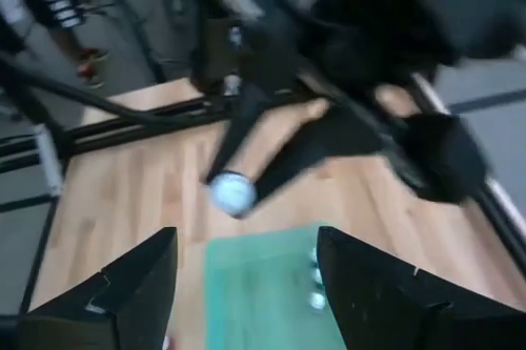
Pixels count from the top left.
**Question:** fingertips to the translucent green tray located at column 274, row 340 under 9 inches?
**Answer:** No

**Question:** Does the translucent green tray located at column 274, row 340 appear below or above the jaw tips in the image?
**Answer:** Below

